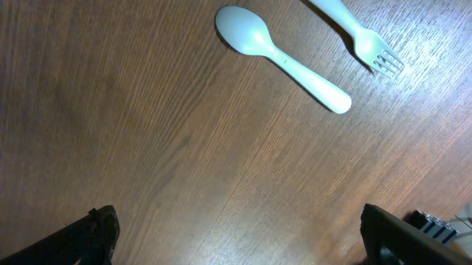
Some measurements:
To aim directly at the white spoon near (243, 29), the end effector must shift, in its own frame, up.
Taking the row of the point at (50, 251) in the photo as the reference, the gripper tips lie above it.
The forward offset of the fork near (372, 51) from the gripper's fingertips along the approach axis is 16.7 centimeters.
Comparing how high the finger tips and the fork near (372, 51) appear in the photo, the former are lower.
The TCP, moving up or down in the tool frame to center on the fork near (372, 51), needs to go 4.7 centimeters up.
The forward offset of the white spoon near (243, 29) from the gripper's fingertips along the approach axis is 15.6 centimeters.
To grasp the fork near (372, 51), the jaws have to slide right.
